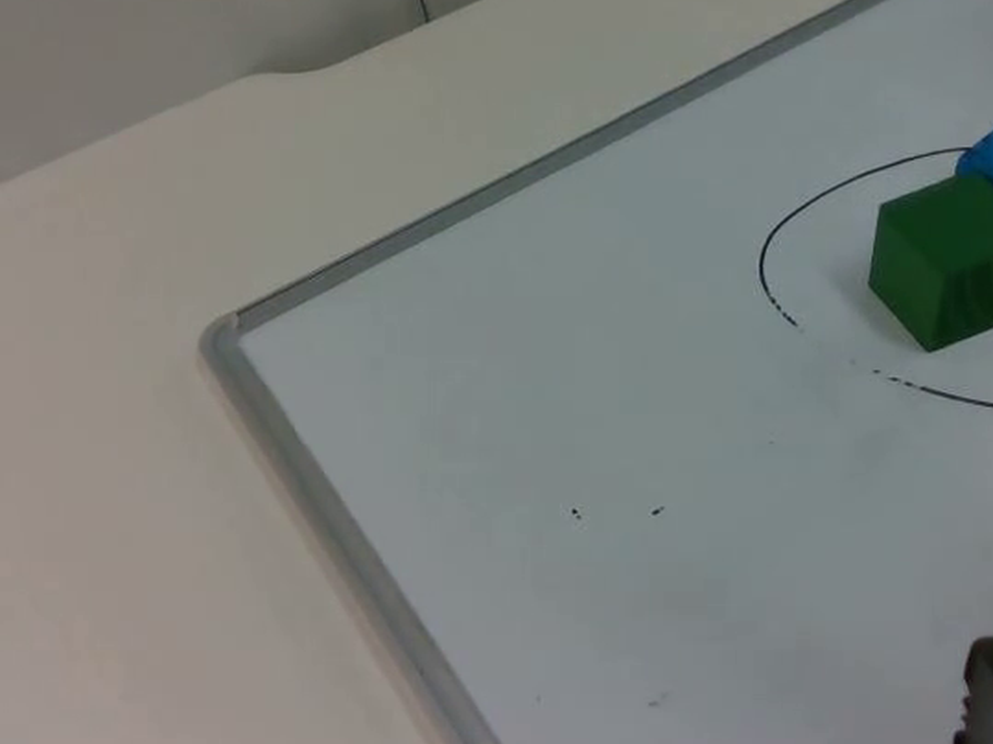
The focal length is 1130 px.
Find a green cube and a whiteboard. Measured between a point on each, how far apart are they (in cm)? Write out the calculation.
Green cube: pixel (960, 251), depth ≈ 46.5 cm
Whiteboard: pixel (686, 560), depth ≈ 44.2 cm
Difference in the image plane ≈ 16.9 cm
Depth difference = 46.5 − 44.2 = 2.3 cm
Total distance = √(difference in the image plane² + depth difference²) = √(16.9² + 2.3²) = 17.1 cm
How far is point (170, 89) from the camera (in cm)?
68.1
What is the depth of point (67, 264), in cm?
60.6
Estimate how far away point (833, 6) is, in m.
0.680
